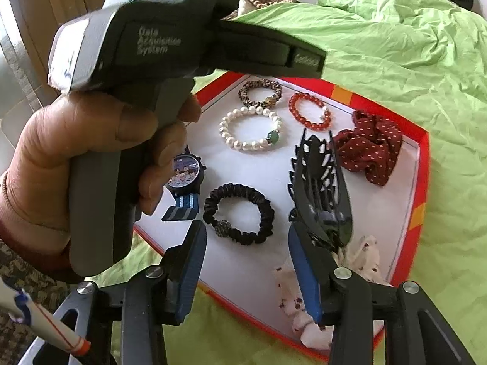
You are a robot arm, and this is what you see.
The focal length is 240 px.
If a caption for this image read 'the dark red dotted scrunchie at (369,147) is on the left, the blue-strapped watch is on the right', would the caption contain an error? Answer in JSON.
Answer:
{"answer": "yes"}
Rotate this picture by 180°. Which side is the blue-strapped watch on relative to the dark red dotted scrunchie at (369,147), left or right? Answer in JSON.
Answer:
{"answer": "right"}
